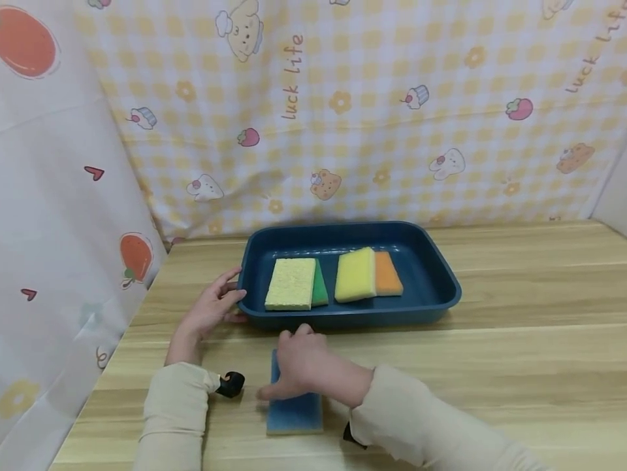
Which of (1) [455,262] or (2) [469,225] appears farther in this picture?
(2) [469,225]

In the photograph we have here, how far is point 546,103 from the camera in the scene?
0.560m

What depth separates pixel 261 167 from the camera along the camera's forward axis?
1.983 feet

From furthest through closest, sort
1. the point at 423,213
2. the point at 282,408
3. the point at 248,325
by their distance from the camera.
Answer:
1. the point at 423,213
2. the point at 248,325
3. the point at 282,408

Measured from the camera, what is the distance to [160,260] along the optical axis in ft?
2.048

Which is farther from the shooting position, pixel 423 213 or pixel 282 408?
pixel 423 213

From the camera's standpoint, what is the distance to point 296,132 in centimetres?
57.1

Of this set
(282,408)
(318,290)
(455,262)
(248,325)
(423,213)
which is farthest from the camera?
(423,213)

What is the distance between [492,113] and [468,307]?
15.20 inches

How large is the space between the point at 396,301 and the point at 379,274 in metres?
0.055

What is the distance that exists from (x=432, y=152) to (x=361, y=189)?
0.500 ft

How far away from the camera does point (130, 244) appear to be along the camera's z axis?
1.776 feet

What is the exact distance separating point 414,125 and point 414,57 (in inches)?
4.68

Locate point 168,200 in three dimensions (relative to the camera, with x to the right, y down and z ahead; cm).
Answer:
(-30.3, -8.1, 62.0)

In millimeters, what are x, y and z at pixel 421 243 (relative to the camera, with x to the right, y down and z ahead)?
(206, 17, 595)

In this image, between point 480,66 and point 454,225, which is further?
point 454,225

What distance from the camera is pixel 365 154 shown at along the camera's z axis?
57.5 cm

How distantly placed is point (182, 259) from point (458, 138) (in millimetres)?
657

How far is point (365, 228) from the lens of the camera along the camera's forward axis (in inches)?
26.43

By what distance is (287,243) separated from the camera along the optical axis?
0.639 meters

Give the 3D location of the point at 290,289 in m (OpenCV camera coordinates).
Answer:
(-0.039, 0.102, 0.519)

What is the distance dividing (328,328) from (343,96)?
43.3 centimetres

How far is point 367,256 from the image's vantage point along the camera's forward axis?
0.557 meters
